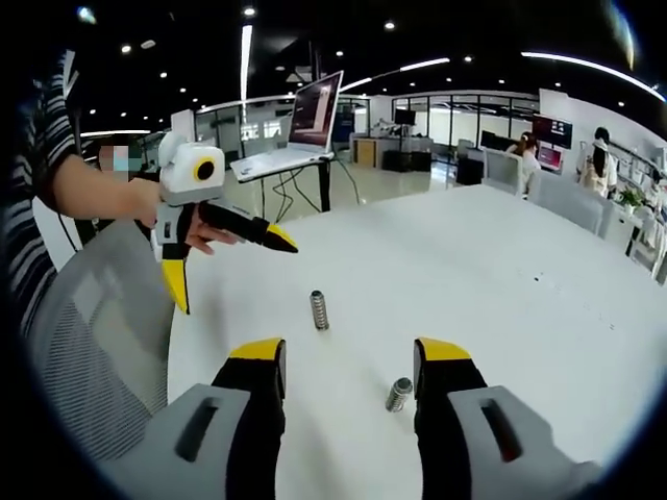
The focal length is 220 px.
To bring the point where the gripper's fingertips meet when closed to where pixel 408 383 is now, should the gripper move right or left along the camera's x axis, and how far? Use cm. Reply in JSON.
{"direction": "right", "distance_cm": 4.6}

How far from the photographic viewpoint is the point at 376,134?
201.50 inches

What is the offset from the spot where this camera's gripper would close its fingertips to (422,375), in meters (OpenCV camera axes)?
(0.030, -0.007, -0.048)

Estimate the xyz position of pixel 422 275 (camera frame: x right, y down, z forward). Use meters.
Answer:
(0.131, 0.046, 0.337)

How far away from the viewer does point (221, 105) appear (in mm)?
4131

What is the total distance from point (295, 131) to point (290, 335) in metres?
0.715

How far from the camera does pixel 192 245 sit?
0.261 metres

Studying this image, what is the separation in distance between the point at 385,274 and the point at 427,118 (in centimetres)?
595.2

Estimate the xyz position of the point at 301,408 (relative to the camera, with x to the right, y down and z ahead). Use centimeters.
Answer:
(-3.8, 15.4, 16.6)

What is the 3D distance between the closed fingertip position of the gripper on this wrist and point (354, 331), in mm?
133

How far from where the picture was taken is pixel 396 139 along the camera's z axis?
4.692 metres

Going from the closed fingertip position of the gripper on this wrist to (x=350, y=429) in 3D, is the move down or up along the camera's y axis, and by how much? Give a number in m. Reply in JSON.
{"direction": "down", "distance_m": 0.101}

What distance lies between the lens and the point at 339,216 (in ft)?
1.863

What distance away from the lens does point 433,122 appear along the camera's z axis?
4810mm

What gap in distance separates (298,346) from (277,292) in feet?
0.355

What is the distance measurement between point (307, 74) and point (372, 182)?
3283 mm

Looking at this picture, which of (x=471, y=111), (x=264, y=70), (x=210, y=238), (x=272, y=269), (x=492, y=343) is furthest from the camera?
(x=471, y=111)

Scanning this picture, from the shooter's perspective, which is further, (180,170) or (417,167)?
(417,167)

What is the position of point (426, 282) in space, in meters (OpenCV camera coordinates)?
(0.133, 0.056, 0.322)

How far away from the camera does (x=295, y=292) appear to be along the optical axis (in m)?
0.320

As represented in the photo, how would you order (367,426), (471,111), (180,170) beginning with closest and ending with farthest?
(367,426) → (180,170) → (471,111)

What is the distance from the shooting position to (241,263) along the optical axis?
0.395m

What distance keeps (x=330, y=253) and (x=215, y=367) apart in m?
0.278

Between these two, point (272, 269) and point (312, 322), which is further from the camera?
point (272, 269)

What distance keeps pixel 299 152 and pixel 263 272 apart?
1.410ft

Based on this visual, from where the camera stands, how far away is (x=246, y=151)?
15.341 ft
